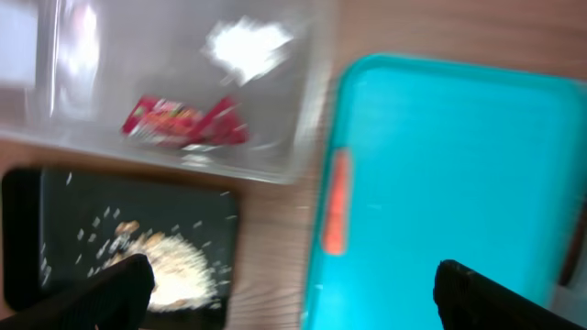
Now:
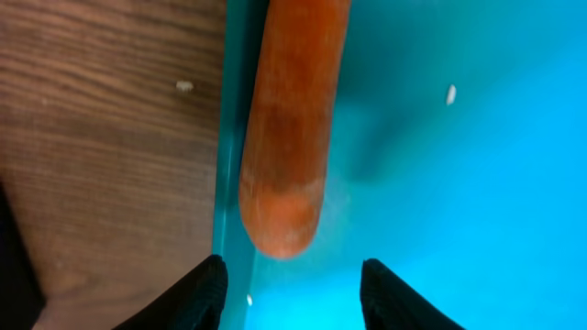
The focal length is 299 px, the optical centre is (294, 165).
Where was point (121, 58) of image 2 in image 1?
[287, 200]
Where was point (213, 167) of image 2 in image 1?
[310, 231]
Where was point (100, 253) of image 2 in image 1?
[260, 270]
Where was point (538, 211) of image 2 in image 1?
[414, 240]
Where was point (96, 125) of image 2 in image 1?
[274, 219]
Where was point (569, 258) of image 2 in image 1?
[430, 257]
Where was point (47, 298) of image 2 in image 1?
[229, 297]
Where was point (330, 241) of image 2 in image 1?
[349, 257]
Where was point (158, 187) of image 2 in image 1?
[290, 240]
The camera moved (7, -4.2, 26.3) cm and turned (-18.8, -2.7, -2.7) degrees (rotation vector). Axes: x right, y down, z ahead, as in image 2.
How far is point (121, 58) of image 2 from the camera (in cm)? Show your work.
Same point in image 1: (287, 200)
Lens distortion: small
Corrected for the turn = (287, 200) rotated by (18.8, 2.7, 2.7) degrees = (302, 101)
Disparity in x = 302 − 121 = 181 px
Pixels from centre = 302 − 294 = 8 px
Depth = (focal length × move right − pixels from centre × move ahead) / disparity = (299 × 7 − 8 × 26.3) / 181 = (2093 − 210.4) / 181 = 1882.6 / 181 = 10.4 cm
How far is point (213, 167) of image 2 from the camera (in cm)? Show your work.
Same point in image 1: (310, 231)
Lens distortion: small
Corrected for the turn = (310, 231) rotated by (18.8, 2.7, 2.7) degrees = (323, 133)
Disparity in x = 323 − 213 = 110 px
Pixels from centre = 323 − 294 = 29 px
Depth = (focal length × move right − pixels from centre × move ahead) / disparity = (299 × 7 − 29 × 26.3) / 110 = (2093 − 762.7) / 110 = 1330.3 / 110 = 12.1 cm
